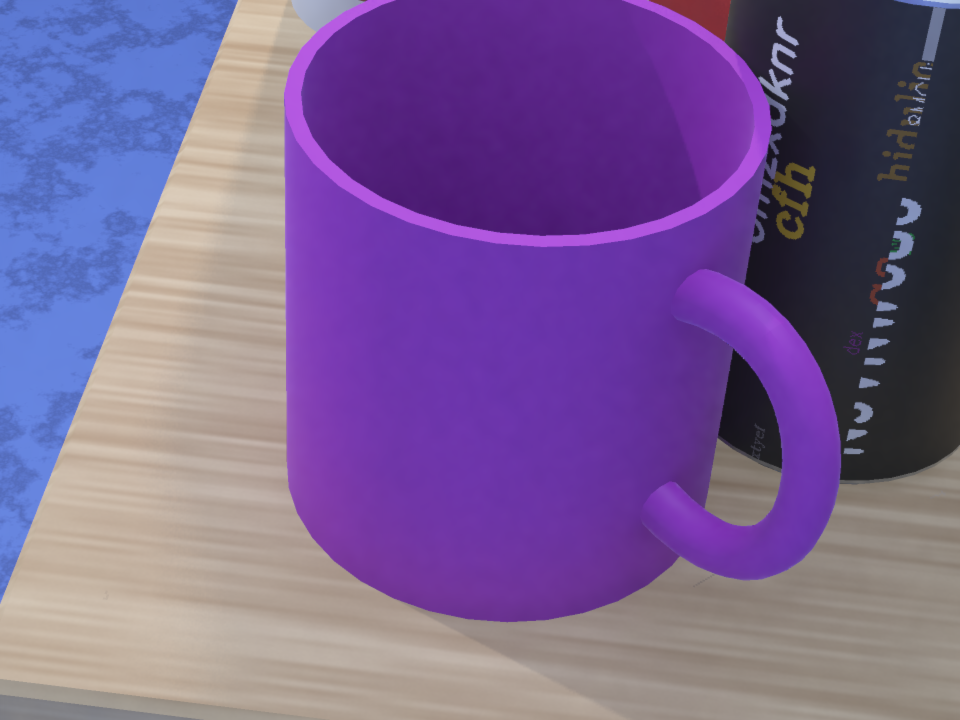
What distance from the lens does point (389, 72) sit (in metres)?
0.41

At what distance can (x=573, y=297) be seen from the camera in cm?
35.0

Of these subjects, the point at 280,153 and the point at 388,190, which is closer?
the point at 388,190

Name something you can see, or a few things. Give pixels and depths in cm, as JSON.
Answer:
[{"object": "mug", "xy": [531, 353], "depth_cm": 35.7}]

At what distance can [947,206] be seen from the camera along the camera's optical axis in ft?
1.26

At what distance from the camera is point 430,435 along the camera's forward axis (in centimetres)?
37.3

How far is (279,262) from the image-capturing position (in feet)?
1.58

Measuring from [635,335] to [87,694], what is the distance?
0.397 ft

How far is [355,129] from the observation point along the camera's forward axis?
16.16 inches

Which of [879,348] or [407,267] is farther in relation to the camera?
[879,348]

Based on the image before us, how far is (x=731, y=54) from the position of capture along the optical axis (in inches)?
15.39

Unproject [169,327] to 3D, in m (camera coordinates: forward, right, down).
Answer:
(0.463, -0.069, -0.007)

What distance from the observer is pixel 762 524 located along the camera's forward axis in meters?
0.37

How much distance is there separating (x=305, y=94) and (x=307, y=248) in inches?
1.21

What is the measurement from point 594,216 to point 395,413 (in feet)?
0.28

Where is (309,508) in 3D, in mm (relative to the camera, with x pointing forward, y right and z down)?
(412, -34, 29)

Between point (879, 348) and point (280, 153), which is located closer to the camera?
point (879, 348)

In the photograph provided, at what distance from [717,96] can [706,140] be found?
0.036ft
